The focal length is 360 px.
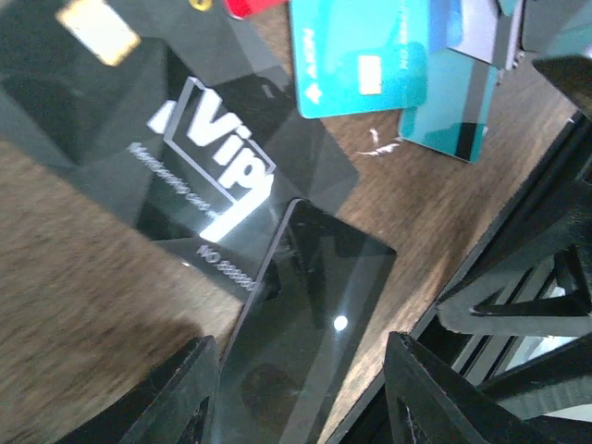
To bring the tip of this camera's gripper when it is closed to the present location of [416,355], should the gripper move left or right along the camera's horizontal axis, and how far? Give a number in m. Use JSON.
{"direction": "right", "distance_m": 0.024}

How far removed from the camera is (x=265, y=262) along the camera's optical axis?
10.2 centimetres

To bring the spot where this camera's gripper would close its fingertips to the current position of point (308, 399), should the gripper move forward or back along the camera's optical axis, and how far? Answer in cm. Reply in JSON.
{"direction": "forward", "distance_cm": 3.0}

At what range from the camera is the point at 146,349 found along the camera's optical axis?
0.285 feet

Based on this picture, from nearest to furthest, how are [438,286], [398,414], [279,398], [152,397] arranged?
[152,397] → [398,414] → [279,398] → [438,286]

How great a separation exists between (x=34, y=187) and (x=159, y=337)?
43mm

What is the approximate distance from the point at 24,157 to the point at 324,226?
0.075 m

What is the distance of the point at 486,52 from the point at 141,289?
15.2 cm

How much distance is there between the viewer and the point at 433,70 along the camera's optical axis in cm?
12.7

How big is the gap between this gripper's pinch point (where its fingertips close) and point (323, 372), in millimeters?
36

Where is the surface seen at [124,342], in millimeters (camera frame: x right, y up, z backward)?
(-41, -27, -84)

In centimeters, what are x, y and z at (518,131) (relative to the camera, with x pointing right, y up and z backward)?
(10.8, 4.6, -17.6)

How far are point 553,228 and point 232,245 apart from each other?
12.5cm

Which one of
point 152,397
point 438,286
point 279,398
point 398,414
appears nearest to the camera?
point 152,397

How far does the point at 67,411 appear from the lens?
3.11 inches

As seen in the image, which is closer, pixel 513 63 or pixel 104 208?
pixel 104 208

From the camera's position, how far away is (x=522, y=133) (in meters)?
0.179

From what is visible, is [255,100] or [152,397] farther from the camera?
[255,100]

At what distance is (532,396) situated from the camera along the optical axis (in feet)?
0.324

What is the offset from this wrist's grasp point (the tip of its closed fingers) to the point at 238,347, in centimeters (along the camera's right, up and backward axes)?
(-1.8, 0.0, -0.7)

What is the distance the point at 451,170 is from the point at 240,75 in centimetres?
9.9

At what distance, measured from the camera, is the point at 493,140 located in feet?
0.536

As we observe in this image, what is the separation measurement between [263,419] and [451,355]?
0.366 feet

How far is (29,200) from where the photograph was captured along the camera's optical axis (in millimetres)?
67

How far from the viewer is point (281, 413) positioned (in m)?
0.118

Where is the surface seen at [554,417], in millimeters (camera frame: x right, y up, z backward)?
(77, -58, -108)

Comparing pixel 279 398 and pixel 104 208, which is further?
pixel 279 398
